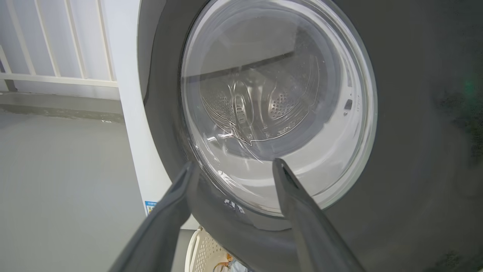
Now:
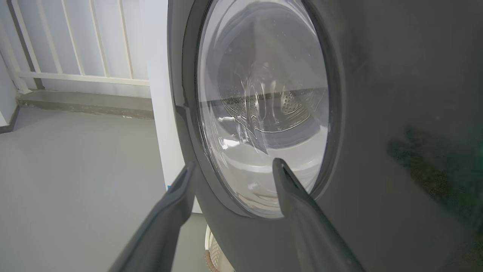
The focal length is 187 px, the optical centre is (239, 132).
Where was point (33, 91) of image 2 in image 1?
[4, 94]
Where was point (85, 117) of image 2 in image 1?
[60, 122]
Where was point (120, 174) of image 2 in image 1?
[95, 186]
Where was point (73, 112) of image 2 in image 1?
[47, 116]
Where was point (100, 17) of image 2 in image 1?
[76, 15]
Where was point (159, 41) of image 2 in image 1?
[129, 41]
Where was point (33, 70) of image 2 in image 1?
[3, 71]
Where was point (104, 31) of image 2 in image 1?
[81, 30]
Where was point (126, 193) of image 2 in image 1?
[101, 208]
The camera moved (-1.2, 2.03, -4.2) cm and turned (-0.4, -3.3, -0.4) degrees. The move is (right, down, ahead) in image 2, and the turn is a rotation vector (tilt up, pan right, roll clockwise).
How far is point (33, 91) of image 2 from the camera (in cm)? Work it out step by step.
Match in image 1: (4, 94)
Lens distortion: too large to triangulate
Depth ~ 133.3 cm
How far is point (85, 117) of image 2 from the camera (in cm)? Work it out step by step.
Match in image 1: (60, 122)
Lens distortion: too large to triangulate
Depth ~ 121.5 cm
